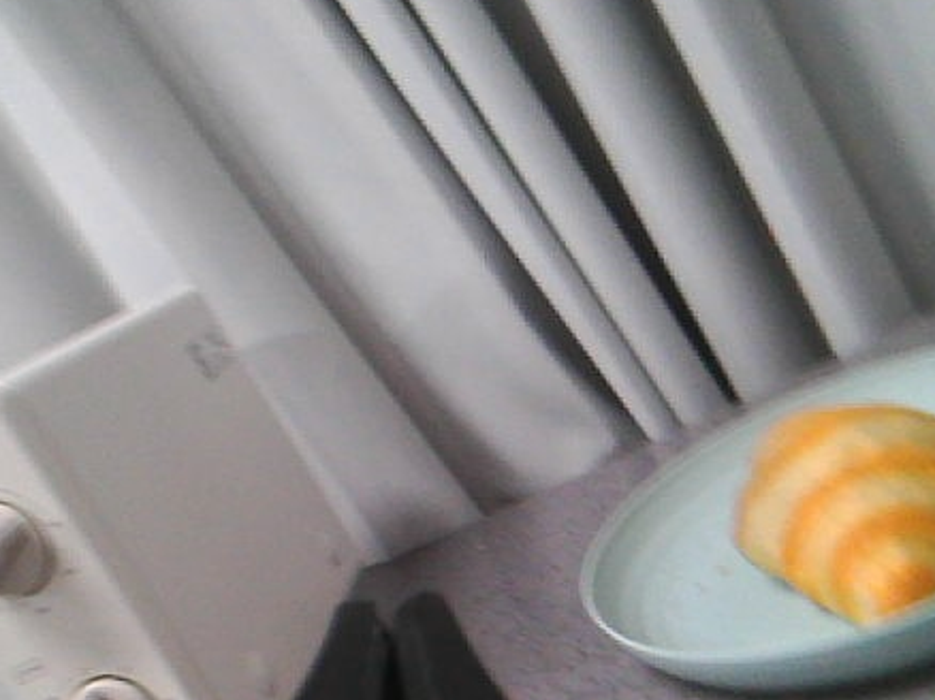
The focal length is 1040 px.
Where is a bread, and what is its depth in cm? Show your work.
Location: (863, 506)
Opposite edges: (822, 607), (903, 405)
Apparent size = sqrt((903 - 822)^2 + (607 - 405)^2) = 218 px
Real size ≈ 7.6 cm
Depth = focal length * real size / apparent size = 1040 * 7.6 / 218 = 36.3 cm
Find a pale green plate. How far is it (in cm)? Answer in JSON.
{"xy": [671, 617], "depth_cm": 40.7}
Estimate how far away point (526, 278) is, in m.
0.62
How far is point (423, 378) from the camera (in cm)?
66.1
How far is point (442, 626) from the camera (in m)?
0.10
